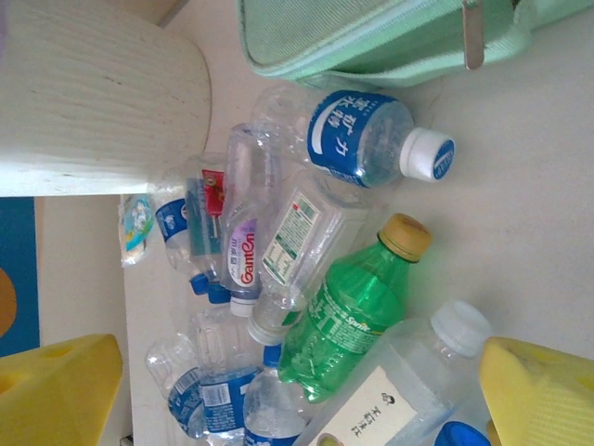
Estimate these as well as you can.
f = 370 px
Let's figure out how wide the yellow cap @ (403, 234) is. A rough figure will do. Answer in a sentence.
The yellow cap @ (403, 234) measures 3 cm across.
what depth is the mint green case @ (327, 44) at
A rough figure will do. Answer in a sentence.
The photo places the mint green case @ (327, 44) at a depth of 21 cm.
